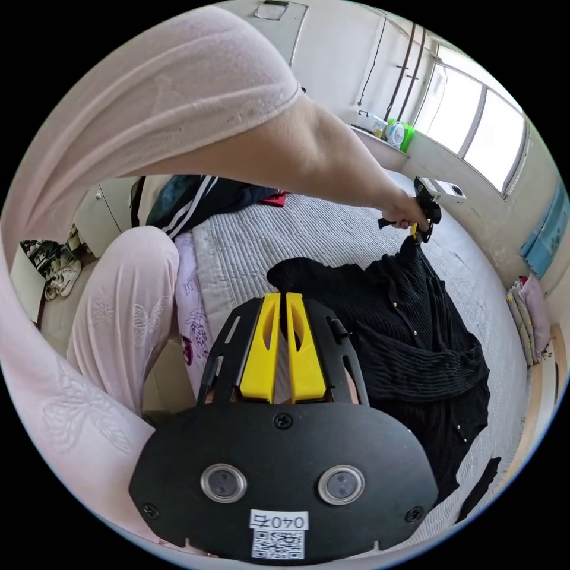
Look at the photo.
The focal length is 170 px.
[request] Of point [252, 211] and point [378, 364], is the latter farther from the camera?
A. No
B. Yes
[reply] A
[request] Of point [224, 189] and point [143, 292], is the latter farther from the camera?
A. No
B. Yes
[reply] A
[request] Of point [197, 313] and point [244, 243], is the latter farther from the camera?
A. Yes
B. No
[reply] A
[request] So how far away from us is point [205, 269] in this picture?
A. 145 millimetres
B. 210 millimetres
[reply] B
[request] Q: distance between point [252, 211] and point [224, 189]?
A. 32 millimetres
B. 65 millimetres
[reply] B
